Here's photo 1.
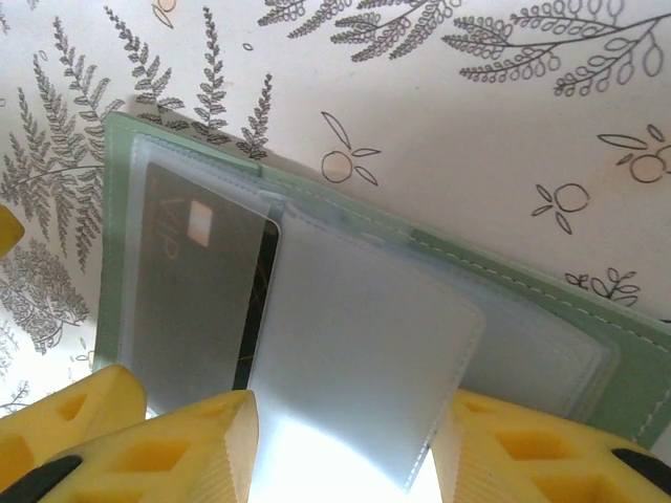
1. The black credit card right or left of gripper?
left
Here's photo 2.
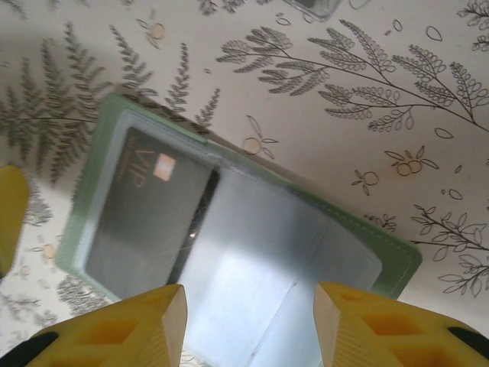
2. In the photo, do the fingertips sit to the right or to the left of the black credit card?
right
